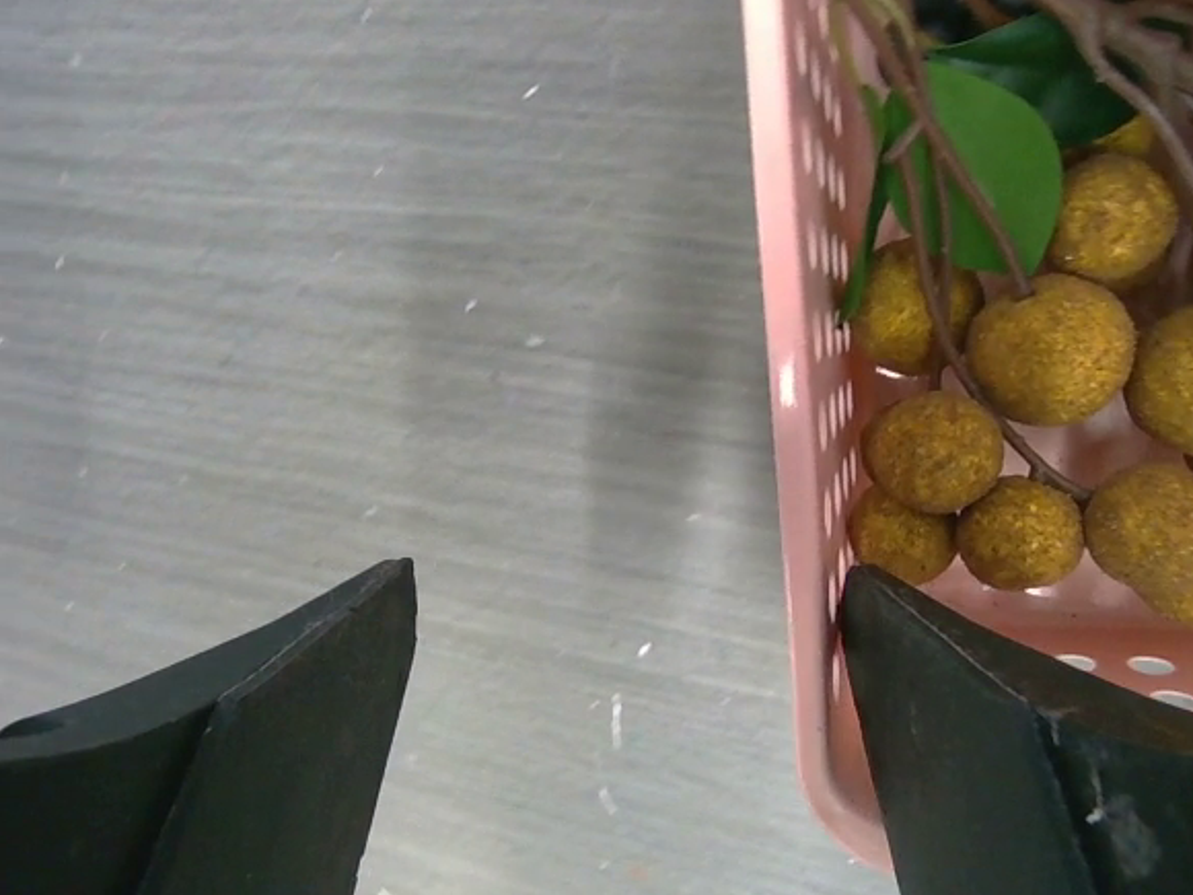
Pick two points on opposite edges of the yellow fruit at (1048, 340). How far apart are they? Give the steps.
True size ~ 2.4 cm
Edge pixels: (1025, 298), (1088, 413)
Apparent size = sqrt((1088 - 1025)**2 + (413 - 298)**2) = 131 px
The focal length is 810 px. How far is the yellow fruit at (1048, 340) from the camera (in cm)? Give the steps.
Depth = focal length * true size / apparent size = 810 * 2.4 / 131 = 14.8 cm
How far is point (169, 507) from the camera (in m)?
0.27
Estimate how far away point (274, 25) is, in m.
0.23
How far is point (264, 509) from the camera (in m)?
0.26
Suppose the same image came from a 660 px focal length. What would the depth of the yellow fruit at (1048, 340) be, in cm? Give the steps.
Depth = focal length * true size / apparent size = 660 * 2.4 / 131 = 12.1 cm
